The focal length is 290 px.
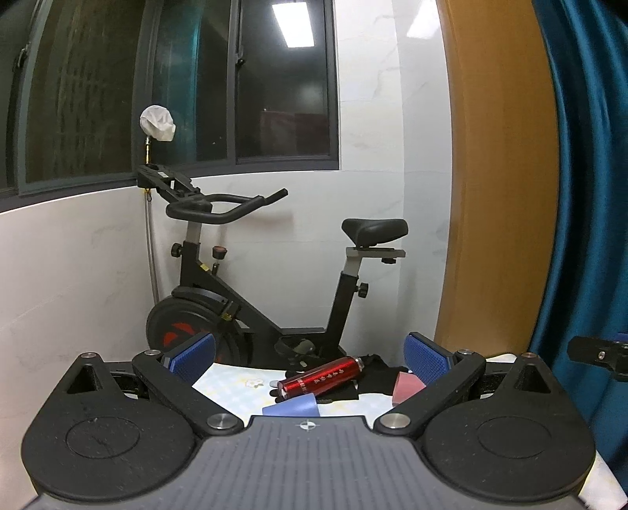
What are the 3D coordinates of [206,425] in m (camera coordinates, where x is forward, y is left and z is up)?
(0.057, 0.024, -0.037)

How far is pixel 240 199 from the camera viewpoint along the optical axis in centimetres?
113.1

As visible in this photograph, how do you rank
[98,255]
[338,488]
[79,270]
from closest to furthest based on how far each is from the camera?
1. [338,488]
2. [79,270]
3. [98,255]

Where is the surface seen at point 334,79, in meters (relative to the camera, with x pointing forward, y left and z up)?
(1.070, -0.098, 0.791)

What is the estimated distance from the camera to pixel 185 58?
3.802ft

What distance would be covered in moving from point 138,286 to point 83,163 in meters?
0.634

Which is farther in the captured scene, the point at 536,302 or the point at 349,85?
the point at 349,85

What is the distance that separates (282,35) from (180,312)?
131.7 centimetres

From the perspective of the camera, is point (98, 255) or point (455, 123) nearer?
point (455, 123)

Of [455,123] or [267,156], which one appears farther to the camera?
[267,156]

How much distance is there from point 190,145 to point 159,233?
1.499 ft

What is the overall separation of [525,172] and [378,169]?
67.2cm

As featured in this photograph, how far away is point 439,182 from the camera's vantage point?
73.6 cm

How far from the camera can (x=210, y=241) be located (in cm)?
126.7

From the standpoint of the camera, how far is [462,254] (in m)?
0.608

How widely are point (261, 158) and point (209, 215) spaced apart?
635 millimetres

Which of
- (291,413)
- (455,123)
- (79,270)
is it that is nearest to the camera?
(291,413)

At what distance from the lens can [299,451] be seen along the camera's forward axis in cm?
5.0

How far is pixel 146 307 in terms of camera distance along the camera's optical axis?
3.896ft

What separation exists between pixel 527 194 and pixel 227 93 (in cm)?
126.7

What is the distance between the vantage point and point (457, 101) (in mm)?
533

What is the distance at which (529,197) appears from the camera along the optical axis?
552mm

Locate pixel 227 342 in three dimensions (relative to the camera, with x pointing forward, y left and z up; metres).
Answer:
(1.063, 0.324, -0.299)
